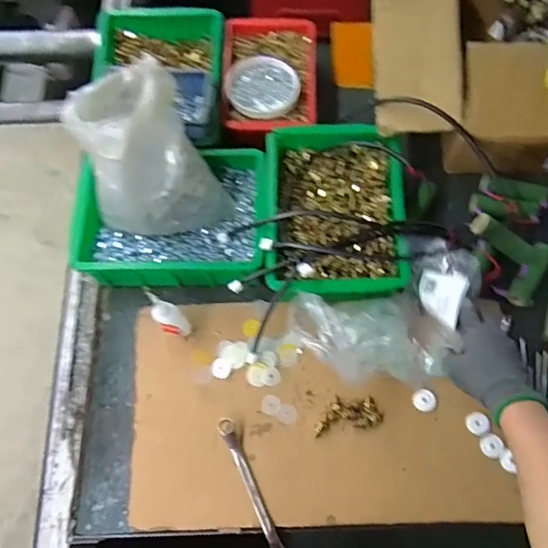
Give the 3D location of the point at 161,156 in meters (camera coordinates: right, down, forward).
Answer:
(-0.128, -0.131, 0.620)

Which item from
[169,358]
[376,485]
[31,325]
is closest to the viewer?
[376,485]

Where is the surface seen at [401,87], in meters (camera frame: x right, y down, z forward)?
(0.181, -0.255, 0.725)

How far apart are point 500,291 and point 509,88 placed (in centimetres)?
26.5

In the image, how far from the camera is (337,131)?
72.8 centimetres

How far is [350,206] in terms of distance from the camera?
0.69m

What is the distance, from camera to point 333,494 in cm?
55.7

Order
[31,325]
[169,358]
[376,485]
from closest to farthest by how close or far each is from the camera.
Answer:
[376,485] < [169,358] < [31,325]

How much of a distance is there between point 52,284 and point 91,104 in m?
0.26

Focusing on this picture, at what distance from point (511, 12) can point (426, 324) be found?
1.525ft

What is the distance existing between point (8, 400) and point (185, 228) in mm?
328

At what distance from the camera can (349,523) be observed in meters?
0.54

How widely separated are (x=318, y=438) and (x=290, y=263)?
22.4cm

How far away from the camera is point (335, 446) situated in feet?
1.91

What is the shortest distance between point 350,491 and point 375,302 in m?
0.24

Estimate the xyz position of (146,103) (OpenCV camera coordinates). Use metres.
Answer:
(-0.126, -0.168, 0.552)

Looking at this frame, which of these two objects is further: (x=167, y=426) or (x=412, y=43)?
(x=412, y=43)

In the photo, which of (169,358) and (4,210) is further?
(4,210)

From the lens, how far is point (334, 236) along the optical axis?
0.66 m

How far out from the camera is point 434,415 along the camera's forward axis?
58.8 centimetres

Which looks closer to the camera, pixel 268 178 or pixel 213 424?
pixel 213 424

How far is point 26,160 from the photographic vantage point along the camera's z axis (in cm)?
79.4

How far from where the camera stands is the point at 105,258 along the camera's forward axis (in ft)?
2.22
